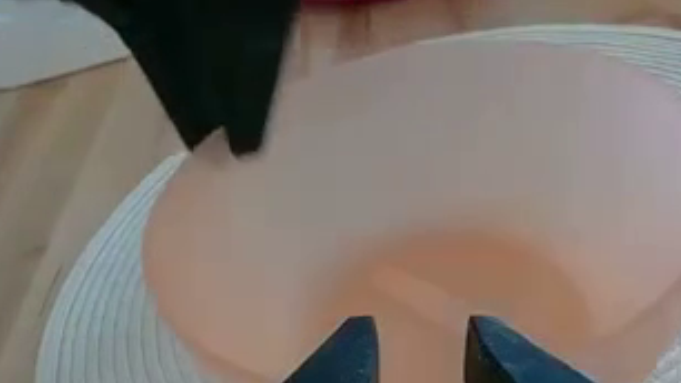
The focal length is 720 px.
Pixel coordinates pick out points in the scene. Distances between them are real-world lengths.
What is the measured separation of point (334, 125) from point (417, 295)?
6.5cm

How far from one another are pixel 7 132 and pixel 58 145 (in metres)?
0.06

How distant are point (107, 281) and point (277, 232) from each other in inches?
4.43

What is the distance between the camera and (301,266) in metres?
0.25

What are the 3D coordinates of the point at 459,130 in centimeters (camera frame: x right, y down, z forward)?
(4.2, -2.1, 25.4)

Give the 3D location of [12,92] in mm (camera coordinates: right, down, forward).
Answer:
(-237, -71, 537)

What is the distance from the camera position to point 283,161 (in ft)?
0.81

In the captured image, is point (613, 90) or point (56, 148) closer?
point (613, 90)

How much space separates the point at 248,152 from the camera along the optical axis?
24.6 centimetres

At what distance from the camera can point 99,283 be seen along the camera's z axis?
0.32 metres

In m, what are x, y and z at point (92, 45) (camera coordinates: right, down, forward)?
(-0.180, -0.105, 0.540)

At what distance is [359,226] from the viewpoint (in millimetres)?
260

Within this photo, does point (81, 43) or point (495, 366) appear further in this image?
point (81, 43)

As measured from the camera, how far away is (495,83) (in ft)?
0.82

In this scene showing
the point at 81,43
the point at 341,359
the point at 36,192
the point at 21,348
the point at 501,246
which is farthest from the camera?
the point at 81,43

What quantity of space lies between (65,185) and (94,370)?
0.16 m

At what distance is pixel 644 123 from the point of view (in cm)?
22.3

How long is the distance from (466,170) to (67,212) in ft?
0.73

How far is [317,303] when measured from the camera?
253 mm

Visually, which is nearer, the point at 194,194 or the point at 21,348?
the point at 194,194

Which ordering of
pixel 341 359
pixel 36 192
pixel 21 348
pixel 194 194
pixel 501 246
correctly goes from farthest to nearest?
pixel 36 192 > pixel 21 348 > pixel 501 246 > pixel 194 194 > pixel 341 359

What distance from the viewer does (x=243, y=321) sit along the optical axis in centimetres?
22.3
